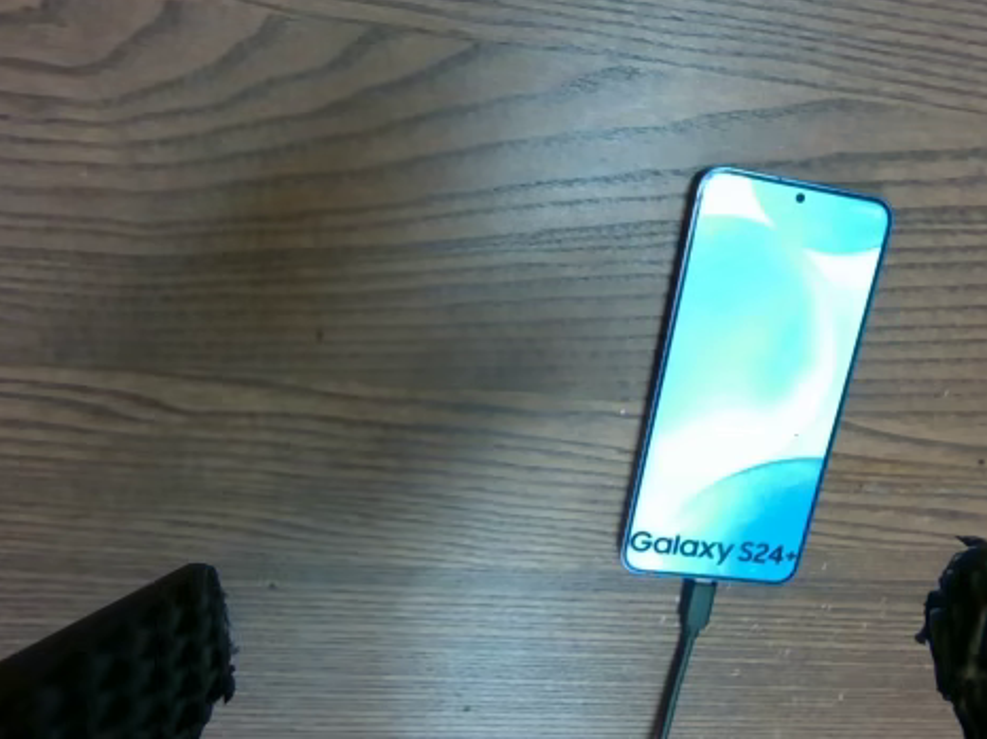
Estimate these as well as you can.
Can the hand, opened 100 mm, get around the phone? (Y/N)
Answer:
Y.
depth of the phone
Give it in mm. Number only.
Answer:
259
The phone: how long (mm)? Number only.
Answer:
157
